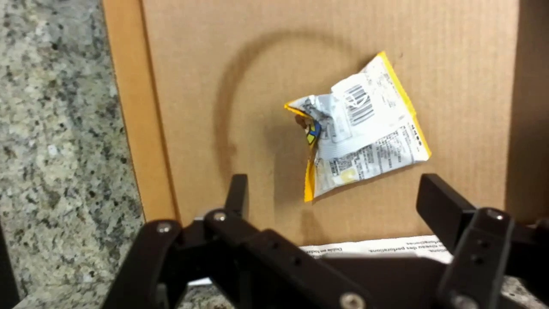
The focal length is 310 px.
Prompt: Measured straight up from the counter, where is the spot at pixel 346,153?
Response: 3.4 centimetres.

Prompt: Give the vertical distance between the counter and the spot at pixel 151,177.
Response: 2.7 centimetres.

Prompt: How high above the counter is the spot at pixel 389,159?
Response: 2.0 centimetres.

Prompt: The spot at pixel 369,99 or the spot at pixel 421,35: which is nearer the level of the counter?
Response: The spot at pixel 421,35.

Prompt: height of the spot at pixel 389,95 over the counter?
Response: 2.1 centimetres.

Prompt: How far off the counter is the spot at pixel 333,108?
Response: 4.0 centimetres.

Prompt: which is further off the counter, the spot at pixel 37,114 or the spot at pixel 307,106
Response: The spot at pixel 307,106.

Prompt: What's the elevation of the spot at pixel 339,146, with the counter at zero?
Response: 3.6 centimetres.

